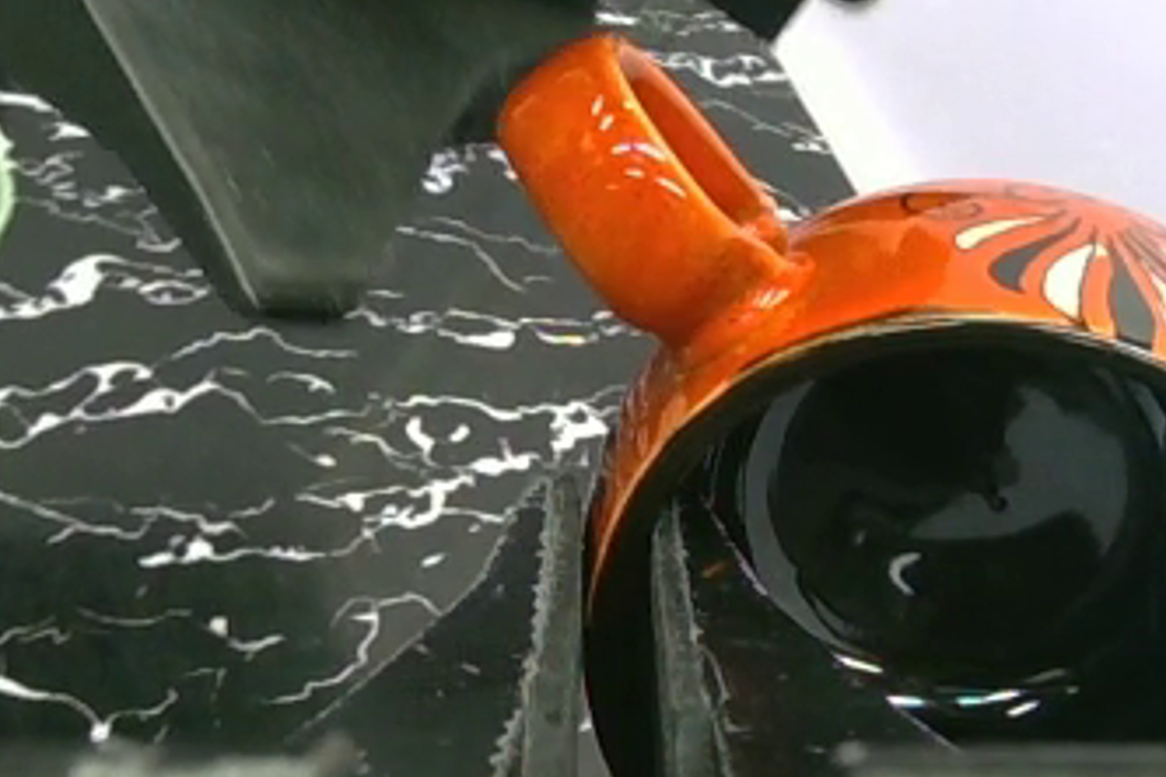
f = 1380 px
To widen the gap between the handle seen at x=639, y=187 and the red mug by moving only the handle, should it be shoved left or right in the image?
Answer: left
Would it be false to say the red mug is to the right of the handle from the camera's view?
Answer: no
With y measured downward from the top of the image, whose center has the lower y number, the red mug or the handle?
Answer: the handle
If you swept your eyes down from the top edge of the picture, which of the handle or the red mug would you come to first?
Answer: the handle
